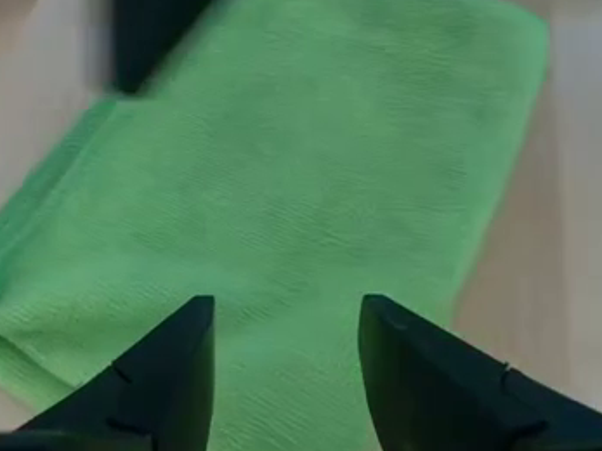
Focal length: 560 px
Give the horizontal offset in the image from the fingertips to the green towel at (287, 186). No need to be exact. 1 centimeter to the right
How far does the TCP still need to travel forward to reach the level of the green towel at (287, 186)? No need to be exact. Approximately 10 centimeters
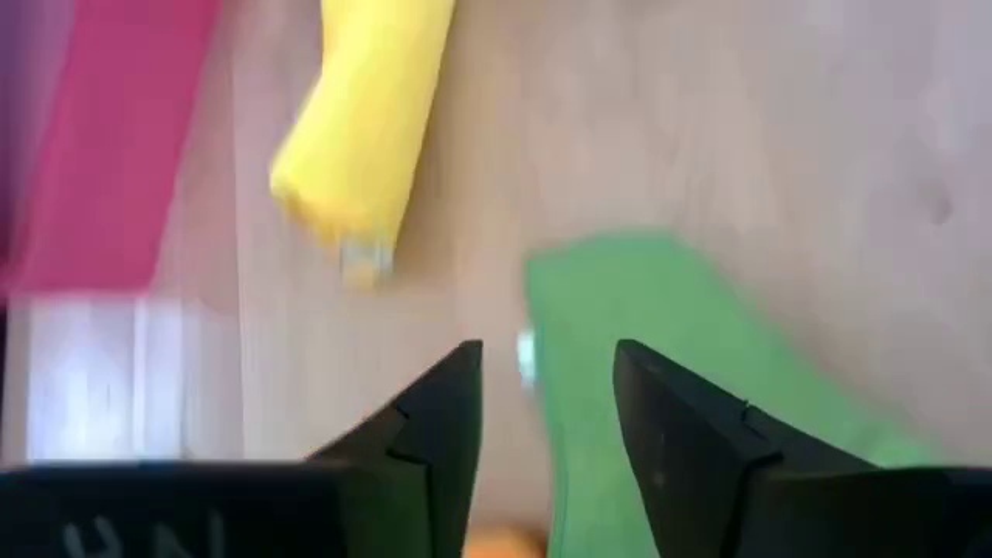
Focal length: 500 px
Give the horizontal offset in the image from the fingertips to the green towel at (625, 285). No need to be exact. 4 centimeters to the right
How far does the TCP still need to travel forward to reach the level of the green towel at (625, 285)? No need to be exact. Approximately 10 centimeters
